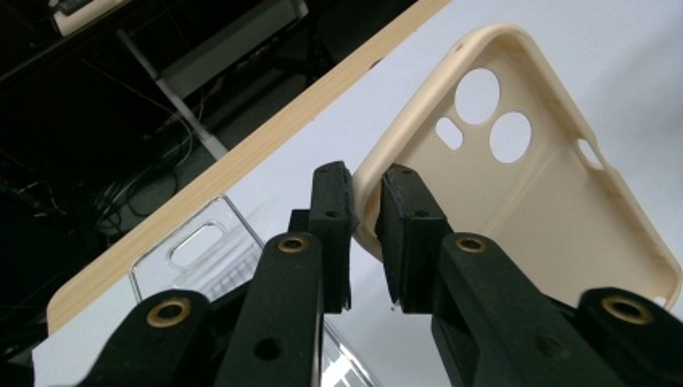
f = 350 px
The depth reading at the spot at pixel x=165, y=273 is 306 mm.
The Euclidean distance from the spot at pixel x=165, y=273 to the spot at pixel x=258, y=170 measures 165 mm.
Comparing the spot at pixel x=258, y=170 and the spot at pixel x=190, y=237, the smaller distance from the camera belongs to the spot at pixel x=190, y=237.
